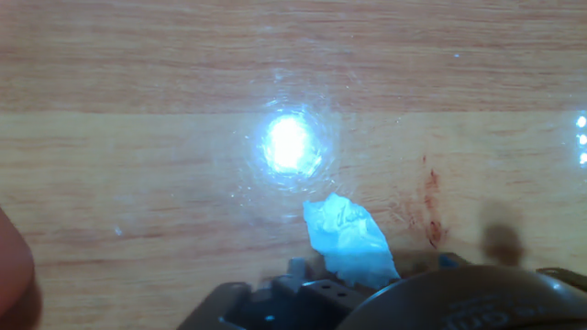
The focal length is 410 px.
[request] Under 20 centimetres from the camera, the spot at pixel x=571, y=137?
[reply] nope
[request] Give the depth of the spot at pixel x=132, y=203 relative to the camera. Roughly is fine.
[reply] ~28 centimetres
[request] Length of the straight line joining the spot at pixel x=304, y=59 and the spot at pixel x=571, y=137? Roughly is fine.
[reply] ~19 centimetres
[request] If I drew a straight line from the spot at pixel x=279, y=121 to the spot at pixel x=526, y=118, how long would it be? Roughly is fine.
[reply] ~17 centimetres
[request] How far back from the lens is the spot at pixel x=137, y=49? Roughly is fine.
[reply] ~29 centimetres
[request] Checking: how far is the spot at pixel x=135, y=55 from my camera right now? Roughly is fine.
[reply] ~29 centimetres
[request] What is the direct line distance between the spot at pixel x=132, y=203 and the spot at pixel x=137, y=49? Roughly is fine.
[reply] ~11 centimetres
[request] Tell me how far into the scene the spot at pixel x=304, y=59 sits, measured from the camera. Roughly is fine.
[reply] ~29 centimetres
